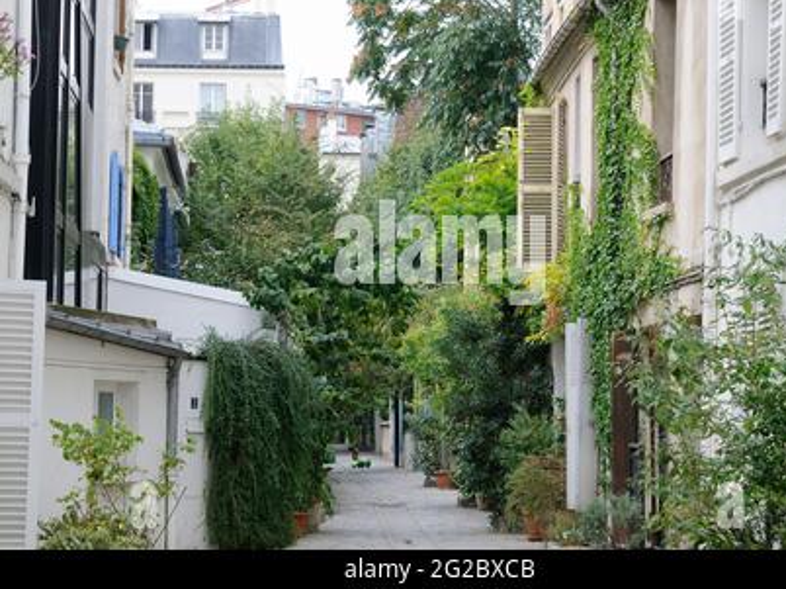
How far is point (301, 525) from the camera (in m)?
24.195
